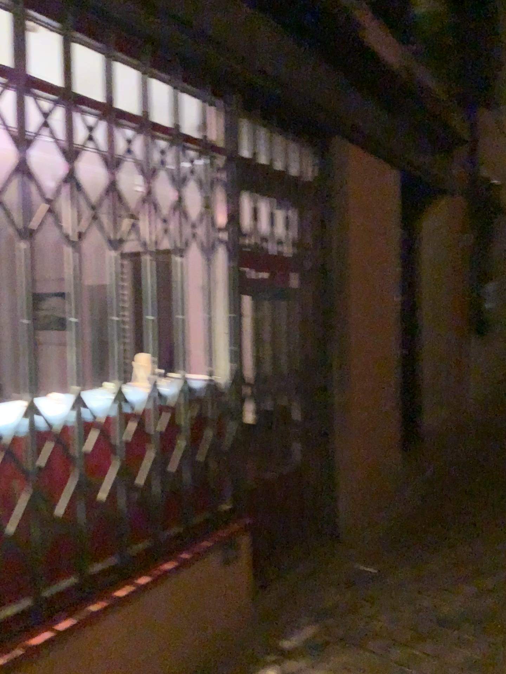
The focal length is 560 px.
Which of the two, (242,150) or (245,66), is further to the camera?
(242,150)

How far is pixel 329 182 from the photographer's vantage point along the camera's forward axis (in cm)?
305

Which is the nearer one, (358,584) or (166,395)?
(166,395)

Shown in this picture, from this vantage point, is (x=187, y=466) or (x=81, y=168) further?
(x=187, y=466)

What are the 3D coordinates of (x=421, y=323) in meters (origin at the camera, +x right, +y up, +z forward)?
(1.37, 0.05, 4.53)

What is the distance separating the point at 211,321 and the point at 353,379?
1.31m

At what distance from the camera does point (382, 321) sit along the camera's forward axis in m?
3.76

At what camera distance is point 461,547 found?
9.47ft

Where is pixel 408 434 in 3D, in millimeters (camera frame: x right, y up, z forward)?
(1296, -869, 4660)

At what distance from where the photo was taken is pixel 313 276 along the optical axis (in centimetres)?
294

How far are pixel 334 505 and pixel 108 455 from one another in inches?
66.7

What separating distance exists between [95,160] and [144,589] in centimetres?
137

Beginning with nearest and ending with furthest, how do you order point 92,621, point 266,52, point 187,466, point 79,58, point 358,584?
point 92,621 → point 79,58 → point 187,466 → point 266,52 → point 358,584

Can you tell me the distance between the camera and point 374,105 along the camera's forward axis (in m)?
3.44

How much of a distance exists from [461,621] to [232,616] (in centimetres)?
93

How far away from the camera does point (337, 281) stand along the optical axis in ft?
10.2

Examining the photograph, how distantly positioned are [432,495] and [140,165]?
2.77 m

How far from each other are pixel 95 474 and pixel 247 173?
1.42 m

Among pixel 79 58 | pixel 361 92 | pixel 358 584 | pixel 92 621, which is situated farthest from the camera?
pixel 361 92

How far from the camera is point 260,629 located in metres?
2.23

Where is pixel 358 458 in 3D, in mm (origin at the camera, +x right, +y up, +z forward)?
(638, -770, 3371)

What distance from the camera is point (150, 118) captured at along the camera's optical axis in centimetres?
212

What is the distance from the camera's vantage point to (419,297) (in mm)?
4559
